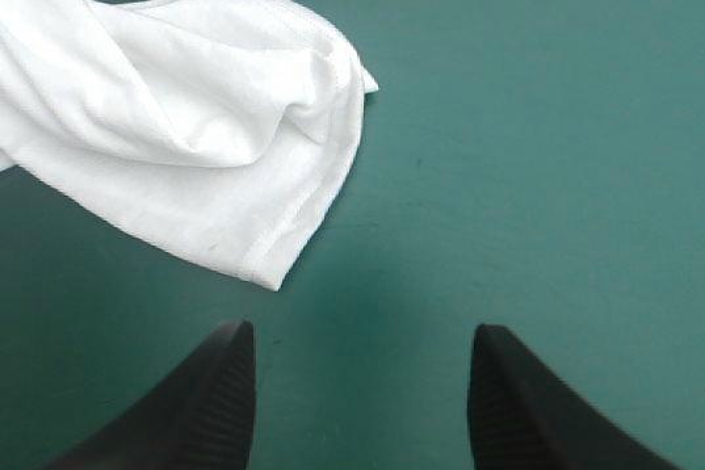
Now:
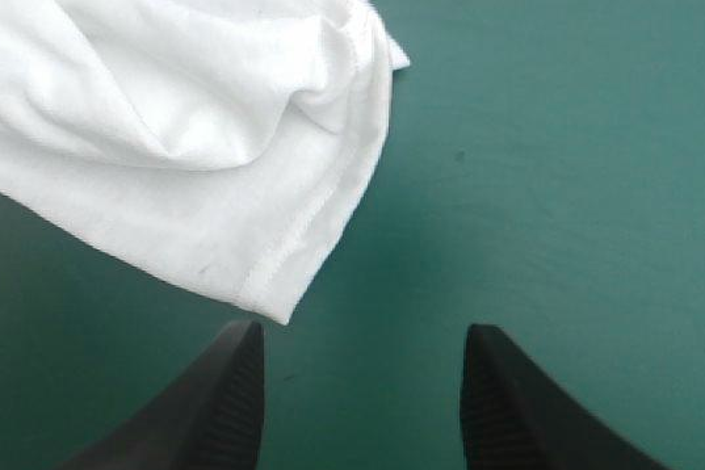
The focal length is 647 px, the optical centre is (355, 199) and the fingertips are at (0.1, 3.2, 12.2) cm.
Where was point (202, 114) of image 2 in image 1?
[217, 123]
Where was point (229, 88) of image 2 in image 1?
[239, 101]
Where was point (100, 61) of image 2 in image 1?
[141, 79]
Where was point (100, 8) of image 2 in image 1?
[142, 40]
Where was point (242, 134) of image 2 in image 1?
[247, 138]
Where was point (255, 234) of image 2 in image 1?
[254, 220]
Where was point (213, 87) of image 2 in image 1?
[227, 101]
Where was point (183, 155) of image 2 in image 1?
[202, 152]
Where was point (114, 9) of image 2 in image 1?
[154, 41]
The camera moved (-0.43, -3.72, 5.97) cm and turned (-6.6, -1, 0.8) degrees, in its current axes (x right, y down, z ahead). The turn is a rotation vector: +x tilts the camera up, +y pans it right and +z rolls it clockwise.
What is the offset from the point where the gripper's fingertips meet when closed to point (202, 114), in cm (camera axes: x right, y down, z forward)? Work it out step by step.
Same point in image 1: (217, 123)
Lens distortion: small
Corrected for the turn = (217, 123) rotated by (6.6, 1, -0.8) degrees = (225, 48)
Parallax in y = 48 − 114 = -66 px
Pixels from centre = 48 − 199 = -151 px
Depth = (focal length × move down − pixels from centre × move ahead) ÷ parallax = (647 × (-3.72) − (-151) × 5.97) ÷ (-66) = (-2406.84 − (-901.47)) ÷ (-66) = -1505.37 ÷ (-66) = 22.8 cm
Right of the camera = (x − centre x) × depth ÷ focal length = (202 − 355) × 22.8 ÷ 647 = -5.4 cm
Down from the camera = (y − centre y) × depth ÷ focal length = (114 − 199) × 22.8 ÷ 647 = -3.0 cm
Offset = (right, down, depth) − fingertips = (-5.4, -3.0, 22.8) − (0.1, 3.2, 12.2) = (-5.5, -6.2, 10.6) cm
Would the fingertips close on that exact spot? no
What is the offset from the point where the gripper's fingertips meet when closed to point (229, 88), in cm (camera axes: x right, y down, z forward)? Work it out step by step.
Same point in image 1: (239, 101)
Lens distortion: small
Corrected for the turn = (239, 101) rotated by (6.6, 1, -0.8) degrees = (246, 25)
Parallax in y = 25 − 88 = -63 px
Pixels from centre = 25 − 199 = -174 px
Depth = (focal length × move down − pixels from centre × move ahead) ÷ parallax = (647 × (-3.72) − (-174) × 5.97) ÷ (-63) = (-2406.84 − (-1038.78)) ÷ (-63) = -1368.06 ÷ (-63) = 21.7 cm
Right of the camera = (x − centre x) × depth ÷ focal length = (229 − 355) × 21.7 ÷ 647 = -4.2 cm
Down from the camera = (y − centre y) × depth ÷ focal length = (88 − 199) × 21.7 ÷ 647 = -3.7 cm
Offset = (right, down, depth) − fingertips = (-4.2, -3.7, 21.7) − (0.1, 3.2, 12.2) = (-4.3, -6.9, 9.5) cm
Would the fingertips close on that exact spot? no
